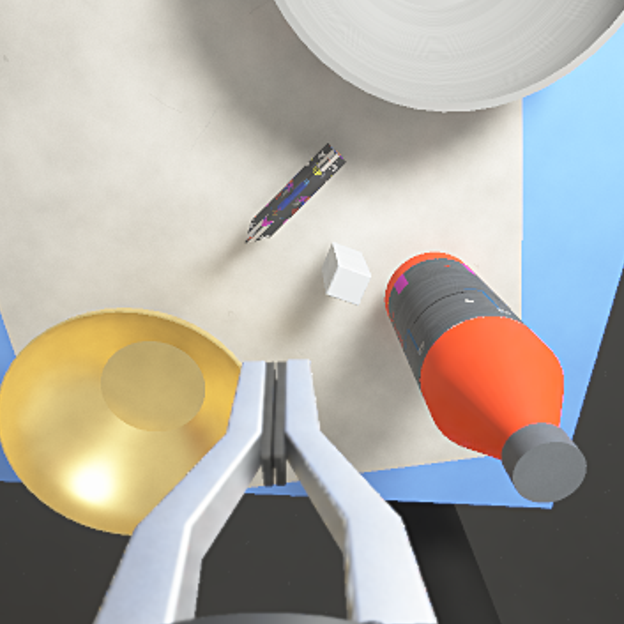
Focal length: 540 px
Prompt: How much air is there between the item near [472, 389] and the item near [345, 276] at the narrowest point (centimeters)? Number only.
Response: 3

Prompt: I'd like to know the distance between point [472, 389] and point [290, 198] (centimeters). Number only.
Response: 15

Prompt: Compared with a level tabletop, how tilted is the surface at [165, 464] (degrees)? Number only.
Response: 41

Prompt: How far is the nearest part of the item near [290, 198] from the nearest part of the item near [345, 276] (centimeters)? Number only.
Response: 3

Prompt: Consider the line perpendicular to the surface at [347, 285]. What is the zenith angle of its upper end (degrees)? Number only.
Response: 0

